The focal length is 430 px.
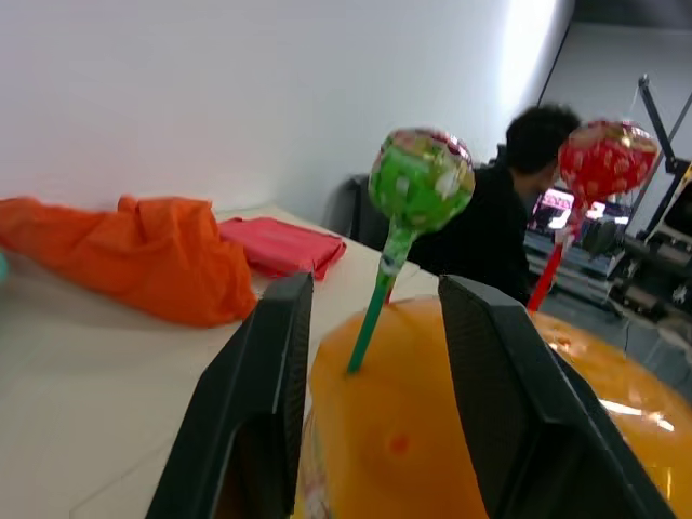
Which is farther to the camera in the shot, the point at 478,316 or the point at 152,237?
the point at 152,237

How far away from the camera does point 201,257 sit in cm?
43.4

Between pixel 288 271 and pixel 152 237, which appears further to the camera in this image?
pixel 288 271

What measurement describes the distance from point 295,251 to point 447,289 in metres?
0.577

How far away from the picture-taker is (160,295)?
424mm

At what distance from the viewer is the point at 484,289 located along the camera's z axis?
0.303 ft

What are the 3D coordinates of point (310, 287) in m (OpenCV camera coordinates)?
(-0.009, 0.007, 0.111)

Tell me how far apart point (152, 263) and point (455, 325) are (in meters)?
0.392

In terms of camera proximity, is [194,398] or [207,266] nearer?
[194,398]

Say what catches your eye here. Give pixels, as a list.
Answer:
- person (519, 205)

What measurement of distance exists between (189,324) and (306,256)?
262 mm

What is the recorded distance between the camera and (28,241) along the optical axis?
43.7cm

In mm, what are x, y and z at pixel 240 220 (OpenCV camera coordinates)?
(-179, -71, 739)

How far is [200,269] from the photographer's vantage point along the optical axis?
431 millimetres

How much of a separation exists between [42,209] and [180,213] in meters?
0.146

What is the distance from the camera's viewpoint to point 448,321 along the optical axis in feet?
0.339

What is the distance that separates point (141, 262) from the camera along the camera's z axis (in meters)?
0.423

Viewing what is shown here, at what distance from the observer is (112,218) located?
17.95 inches
